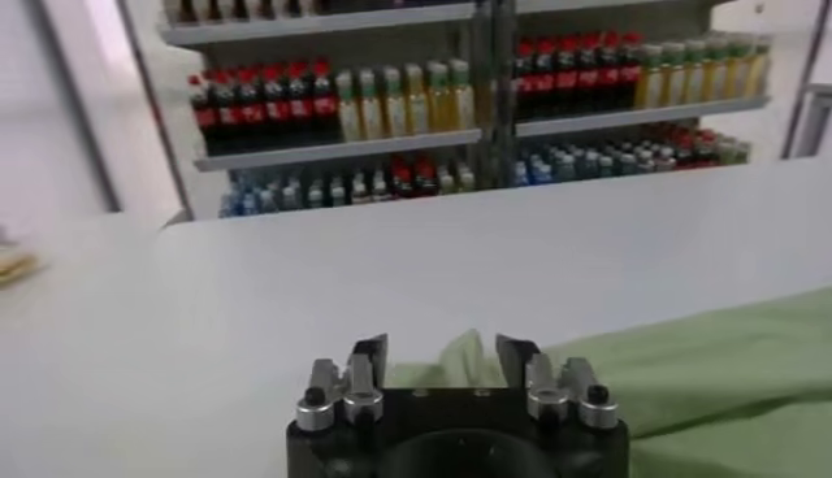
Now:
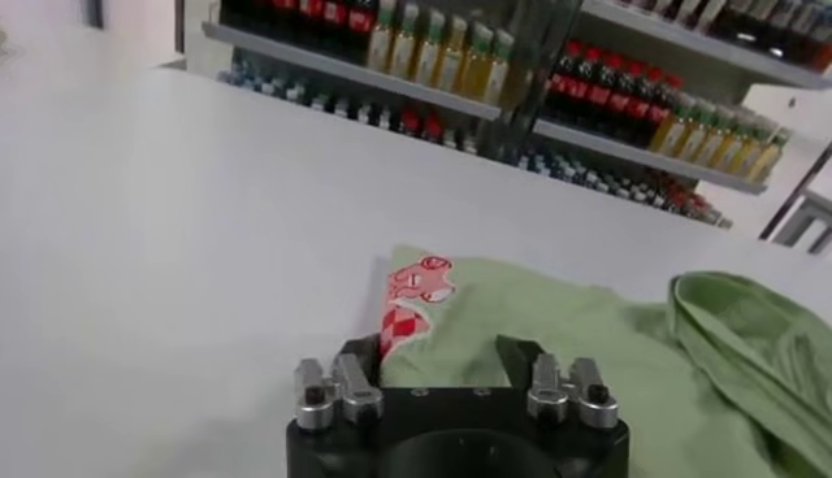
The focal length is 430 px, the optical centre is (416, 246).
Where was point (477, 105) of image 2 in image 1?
[458, 134]
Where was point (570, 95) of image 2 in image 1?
[539, 91]
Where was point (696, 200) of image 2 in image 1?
[704, 136]
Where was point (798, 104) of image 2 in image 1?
[766, 6]
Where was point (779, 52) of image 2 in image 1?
out of view
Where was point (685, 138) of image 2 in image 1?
[667, 84]
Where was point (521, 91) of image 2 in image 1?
[493, 106]
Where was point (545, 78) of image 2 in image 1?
[509, 85]
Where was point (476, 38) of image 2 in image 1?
[433, 76]
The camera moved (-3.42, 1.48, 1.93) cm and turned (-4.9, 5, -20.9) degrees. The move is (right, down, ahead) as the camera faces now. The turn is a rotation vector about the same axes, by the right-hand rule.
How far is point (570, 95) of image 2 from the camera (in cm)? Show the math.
In image 1: (539, 91)
Lens distortion: small
Without the rotation = (539, 91) rotated by (4.9, -5, 20.9) degrees = (557, 102)
Disparity in x = 557 - 570 = -13 px
Pixels from centre = 557 - 416 = 141 px
Depth = (focal length · move right - pixels from centre · move ahead) / disparity = (430 · (-3.42) - 141 · 1.93) / (-13) = (-1470.6 - 272.13) / (-13) = -1742.73 / (-13) = 134.1 cm
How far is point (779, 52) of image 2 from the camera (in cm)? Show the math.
In image 1: out of view, so can't triangulate
Depth ≈ 132.1 cm
